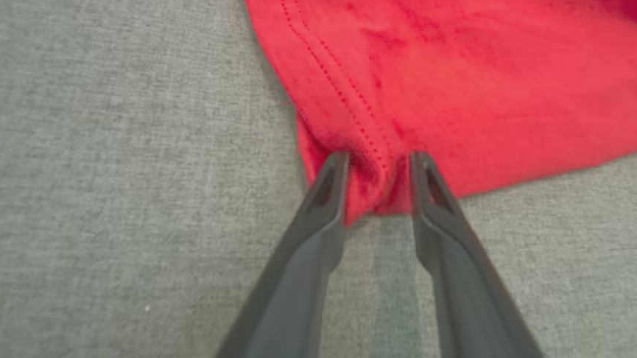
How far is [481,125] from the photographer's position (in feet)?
0.384

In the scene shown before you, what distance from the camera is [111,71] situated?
116 millimetres

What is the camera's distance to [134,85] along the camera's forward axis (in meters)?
0.115

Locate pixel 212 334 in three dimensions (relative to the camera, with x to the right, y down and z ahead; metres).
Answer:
(-0.026, 0.038, 0.096)

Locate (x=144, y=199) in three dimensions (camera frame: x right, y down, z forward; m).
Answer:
(-0.046, 0.005, 0.104)

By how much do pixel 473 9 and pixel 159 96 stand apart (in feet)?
0.389

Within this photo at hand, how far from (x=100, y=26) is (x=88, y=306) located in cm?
8.6

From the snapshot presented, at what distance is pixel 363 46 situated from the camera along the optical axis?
0.393 feet

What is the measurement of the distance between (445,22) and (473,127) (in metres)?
0.045

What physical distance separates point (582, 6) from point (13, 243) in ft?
0.705

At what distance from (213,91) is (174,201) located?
0.037m

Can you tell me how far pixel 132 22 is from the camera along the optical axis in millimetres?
124

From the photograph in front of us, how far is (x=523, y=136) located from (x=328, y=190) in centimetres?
7.7

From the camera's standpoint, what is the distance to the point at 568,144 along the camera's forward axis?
12.2 centimetres

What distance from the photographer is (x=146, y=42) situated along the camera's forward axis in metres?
0.121

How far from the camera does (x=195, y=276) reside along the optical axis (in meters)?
0.099

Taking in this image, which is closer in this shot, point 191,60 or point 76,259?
point 76,259

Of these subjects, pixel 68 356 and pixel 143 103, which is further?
pixel 143 103

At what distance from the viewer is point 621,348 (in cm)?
10.8

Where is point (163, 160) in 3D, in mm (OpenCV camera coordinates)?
(-43, -6, 108)
